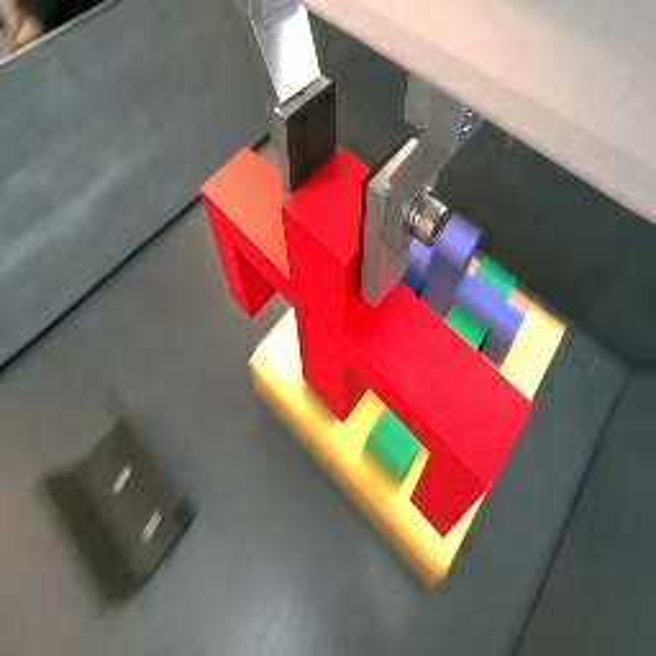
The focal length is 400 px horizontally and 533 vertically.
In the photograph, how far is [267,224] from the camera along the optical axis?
19.4 centimetres

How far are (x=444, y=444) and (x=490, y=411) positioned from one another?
2.0 centimetres

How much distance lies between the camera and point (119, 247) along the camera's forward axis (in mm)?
514

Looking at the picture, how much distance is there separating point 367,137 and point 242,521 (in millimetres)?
408

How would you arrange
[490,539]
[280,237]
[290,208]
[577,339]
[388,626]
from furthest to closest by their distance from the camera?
[577,339] > [490,539] > [388,626] > [280,237] > [290,208]

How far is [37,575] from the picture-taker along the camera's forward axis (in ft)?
1.213

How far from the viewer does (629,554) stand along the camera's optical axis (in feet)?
1.082

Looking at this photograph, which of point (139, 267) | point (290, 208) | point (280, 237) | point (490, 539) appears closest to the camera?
point (290, 208)

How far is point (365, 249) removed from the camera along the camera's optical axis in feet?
0.444

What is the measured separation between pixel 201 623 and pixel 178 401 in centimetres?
17.1

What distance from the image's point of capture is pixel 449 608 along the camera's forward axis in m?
0.356

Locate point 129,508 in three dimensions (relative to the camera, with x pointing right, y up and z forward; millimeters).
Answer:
(-187, -133, 387)

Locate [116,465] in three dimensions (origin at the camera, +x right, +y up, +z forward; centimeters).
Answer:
(-20.8, -10.5, 40.5)

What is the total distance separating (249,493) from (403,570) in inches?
6.19

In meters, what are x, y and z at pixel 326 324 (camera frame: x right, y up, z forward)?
(0.003, 0.001, 0.170)

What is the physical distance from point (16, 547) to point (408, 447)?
0.377 meters

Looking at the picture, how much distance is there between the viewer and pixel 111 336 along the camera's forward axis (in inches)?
18.74

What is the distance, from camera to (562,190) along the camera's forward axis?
16.09 inches

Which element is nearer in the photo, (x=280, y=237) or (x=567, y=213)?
(x=280, y=237)

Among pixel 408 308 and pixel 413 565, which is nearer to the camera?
pixel 408 308

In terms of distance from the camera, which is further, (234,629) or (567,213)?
(567,213)

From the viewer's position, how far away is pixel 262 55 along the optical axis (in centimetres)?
13.0

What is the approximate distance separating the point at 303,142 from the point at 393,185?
0.047 m
